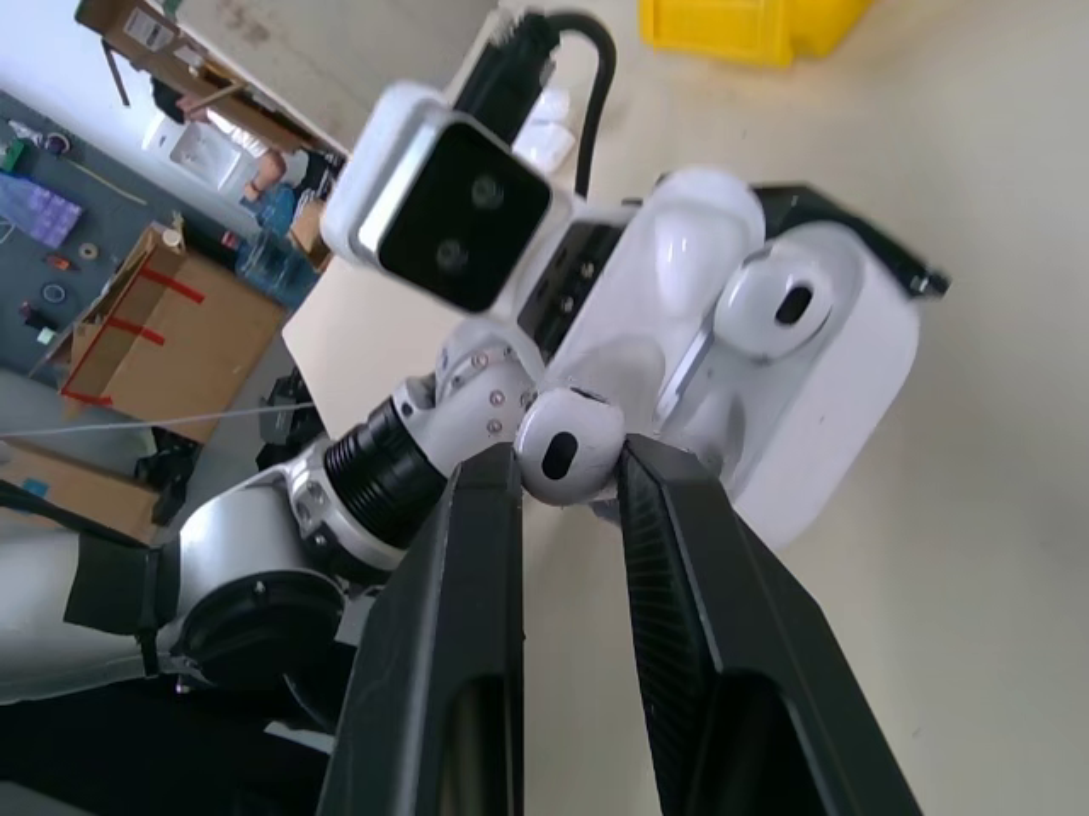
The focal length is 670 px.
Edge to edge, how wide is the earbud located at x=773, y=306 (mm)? 19
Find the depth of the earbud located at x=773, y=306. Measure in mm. 120
